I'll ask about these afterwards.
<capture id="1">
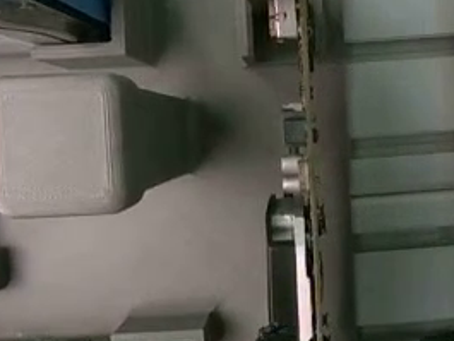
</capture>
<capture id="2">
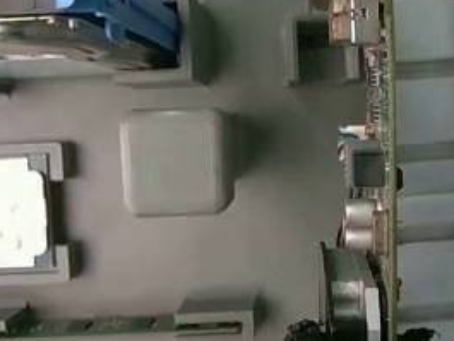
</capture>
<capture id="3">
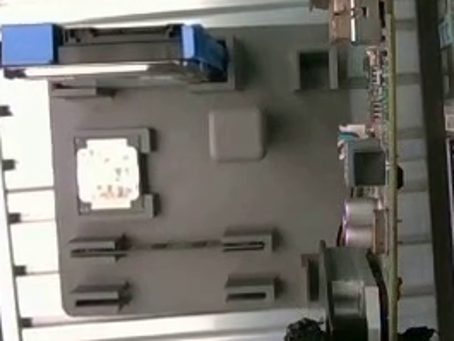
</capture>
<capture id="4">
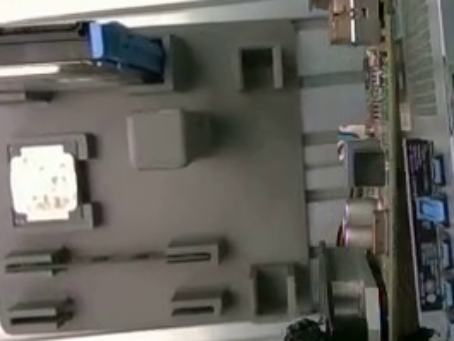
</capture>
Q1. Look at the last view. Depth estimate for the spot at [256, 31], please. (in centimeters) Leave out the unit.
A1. 46.3

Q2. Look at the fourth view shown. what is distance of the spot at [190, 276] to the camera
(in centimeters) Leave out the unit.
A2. 48.1

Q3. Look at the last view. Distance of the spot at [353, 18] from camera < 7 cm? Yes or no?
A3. no

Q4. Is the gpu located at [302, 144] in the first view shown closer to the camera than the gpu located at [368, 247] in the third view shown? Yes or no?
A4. no

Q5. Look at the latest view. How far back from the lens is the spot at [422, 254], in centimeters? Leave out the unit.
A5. 45.0

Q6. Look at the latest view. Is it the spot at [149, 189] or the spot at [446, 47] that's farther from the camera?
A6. spot at [149, 189]

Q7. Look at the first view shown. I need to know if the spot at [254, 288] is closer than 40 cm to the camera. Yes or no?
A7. yes

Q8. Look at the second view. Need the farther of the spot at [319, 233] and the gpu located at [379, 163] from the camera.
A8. spot at [319, 233]

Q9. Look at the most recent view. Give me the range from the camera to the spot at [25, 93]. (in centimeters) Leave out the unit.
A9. 44.7

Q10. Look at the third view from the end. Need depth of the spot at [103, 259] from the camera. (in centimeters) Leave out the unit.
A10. 33.4

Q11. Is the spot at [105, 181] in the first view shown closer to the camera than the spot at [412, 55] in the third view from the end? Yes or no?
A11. yes

